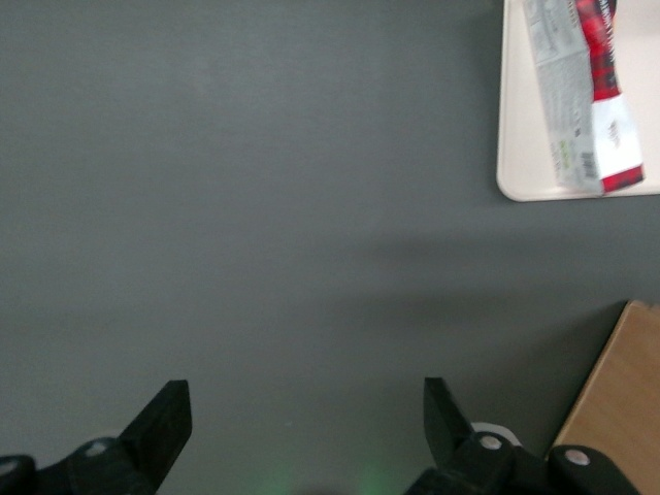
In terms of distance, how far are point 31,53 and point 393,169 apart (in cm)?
44.5

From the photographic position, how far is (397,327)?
1.800ft

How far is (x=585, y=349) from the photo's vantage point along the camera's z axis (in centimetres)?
55.3

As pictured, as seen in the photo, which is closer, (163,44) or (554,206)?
(163,44)

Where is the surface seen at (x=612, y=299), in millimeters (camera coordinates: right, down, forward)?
(374, 63, 533)

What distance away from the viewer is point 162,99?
474mm

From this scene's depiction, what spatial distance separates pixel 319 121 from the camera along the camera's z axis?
478mm

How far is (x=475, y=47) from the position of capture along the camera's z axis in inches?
17.87

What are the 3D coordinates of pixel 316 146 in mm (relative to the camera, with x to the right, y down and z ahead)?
(-20, -129, 486)

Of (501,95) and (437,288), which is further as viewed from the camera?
(437,288)

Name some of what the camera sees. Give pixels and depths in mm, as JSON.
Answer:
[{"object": "box", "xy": [607, 83], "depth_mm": 366}, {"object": "tray", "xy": [524, 155], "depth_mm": 482}]

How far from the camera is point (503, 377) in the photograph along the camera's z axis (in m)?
0.568

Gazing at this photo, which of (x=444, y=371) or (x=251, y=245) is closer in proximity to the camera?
(x=251, y=245)

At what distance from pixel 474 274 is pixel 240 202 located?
1.043 feet

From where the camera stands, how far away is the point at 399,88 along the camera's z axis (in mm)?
466

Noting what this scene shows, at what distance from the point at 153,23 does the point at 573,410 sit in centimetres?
74.4

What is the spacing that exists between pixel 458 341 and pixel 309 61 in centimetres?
40.9

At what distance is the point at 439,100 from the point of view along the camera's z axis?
469 mm
